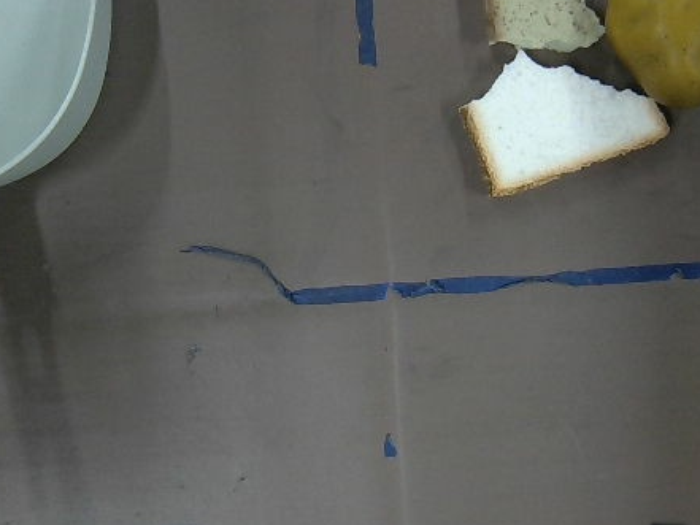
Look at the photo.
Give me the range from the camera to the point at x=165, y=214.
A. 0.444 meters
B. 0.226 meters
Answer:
A
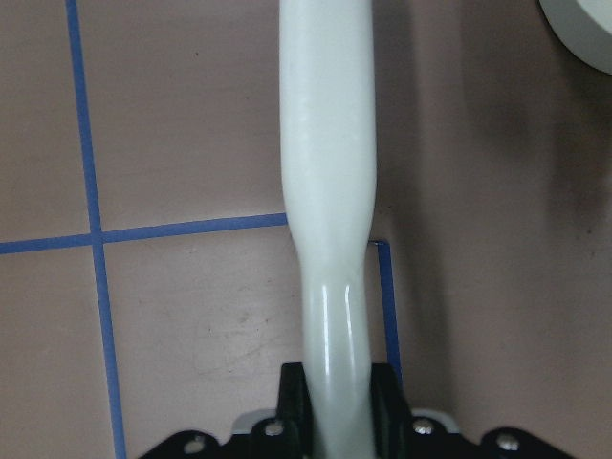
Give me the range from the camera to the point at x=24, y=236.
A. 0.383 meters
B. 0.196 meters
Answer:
A
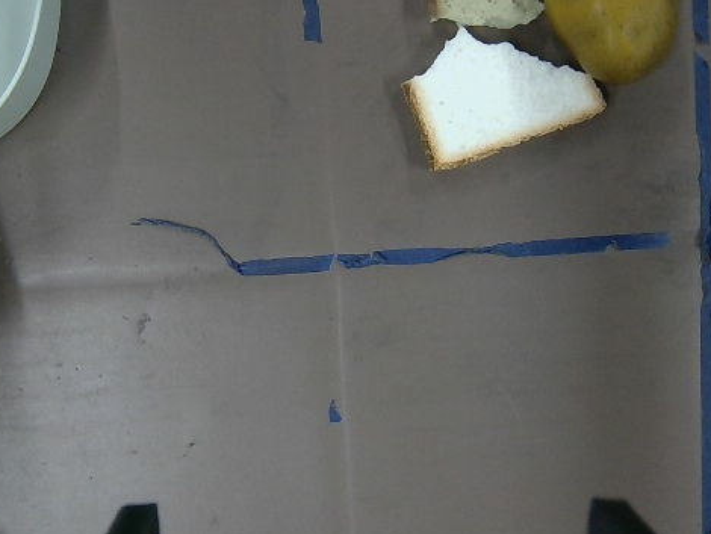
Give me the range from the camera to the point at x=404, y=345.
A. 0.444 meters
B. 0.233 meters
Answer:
A
